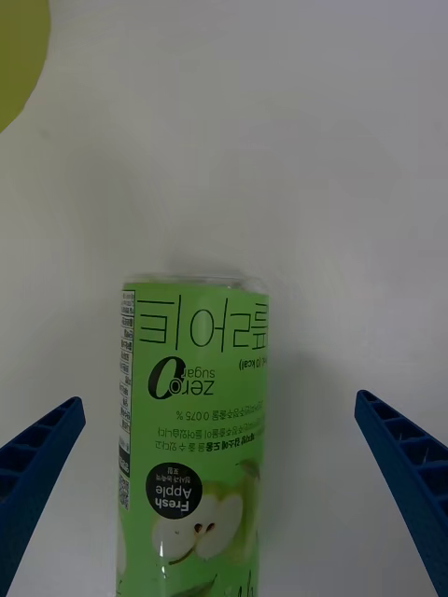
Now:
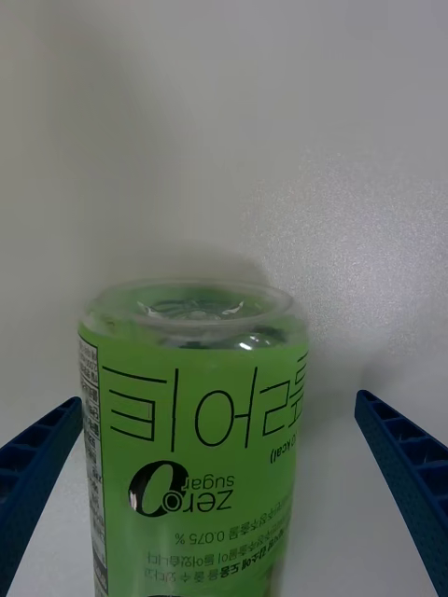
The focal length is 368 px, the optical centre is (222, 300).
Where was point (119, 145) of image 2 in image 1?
[152, 195]
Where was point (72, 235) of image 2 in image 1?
[118, 253]
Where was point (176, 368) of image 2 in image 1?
[180, 294]
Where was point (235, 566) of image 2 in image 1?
[217, 444]
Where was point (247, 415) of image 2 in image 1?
[222, 328]
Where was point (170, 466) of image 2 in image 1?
[174, 360]
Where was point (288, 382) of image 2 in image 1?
[249, 315]
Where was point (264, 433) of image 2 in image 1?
[234, 345]
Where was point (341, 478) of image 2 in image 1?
[312, 437]
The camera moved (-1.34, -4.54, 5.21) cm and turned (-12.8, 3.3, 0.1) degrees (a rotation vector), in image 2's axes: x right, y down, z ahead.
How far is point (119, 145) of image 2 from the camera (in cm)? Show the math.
Same point in image 1: (152, 195)
Lens distortion: small
Corrected for the turn = (152, 195) rotated by (12.8, -3.3, -0.1) degrees = (121, 96)
Shift in y = 96 - 145 = -49 px
Pixels from centre = 96 - 300 = -204 px
Depth = (focal length × move down - pixels from centre × move ahead) / shift = (368 × (-4.54) - (-204) × 5.21) / (-49) = (-1670.72 - (-1062.84)) / (-49) = -607.88 / (-49) = 12.4 cm
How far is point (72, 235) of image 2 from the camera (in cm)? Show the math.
Same point in image 1: (118, 253)
Lens distortion: small
Corrected for the turn = (118, 253) rotated by (12.8, -3.3, -0.1) degrees = (88, 164)
Shift in y = 164 - 235 = -71 px
Pixels from centre = 164 - 300 = -136 px
Depth = (focal length × move down - pixels from centre × move ahead) / shift = (368 × (-4.54) - (-136) × 5.21) / (-71) = (-1670.72 - (-708.56)) / (-71) = -962.16 / (-71) = 13.6 cm
